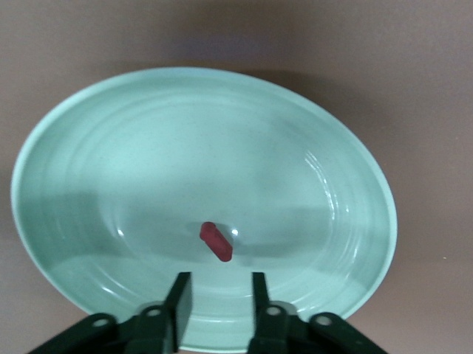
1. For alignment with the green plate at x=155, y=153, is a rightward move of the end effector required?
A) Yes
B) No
B
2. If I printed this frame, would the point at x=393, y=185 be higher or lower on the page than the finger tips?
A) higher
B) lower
A
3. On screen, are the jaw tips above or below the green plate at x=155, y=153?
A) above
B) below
B
